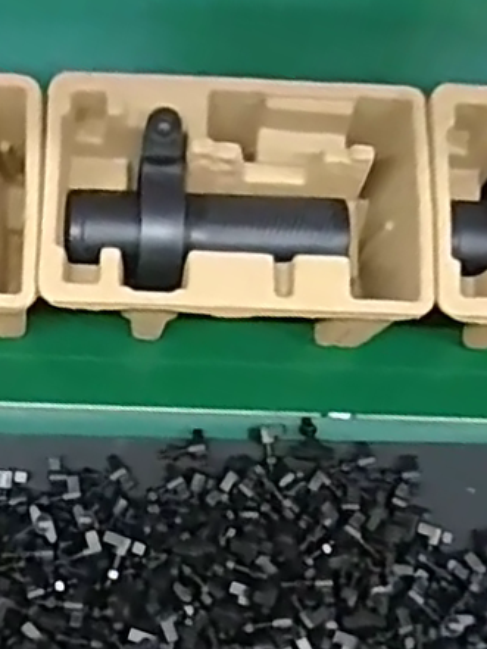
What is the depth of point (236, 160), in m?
0.517
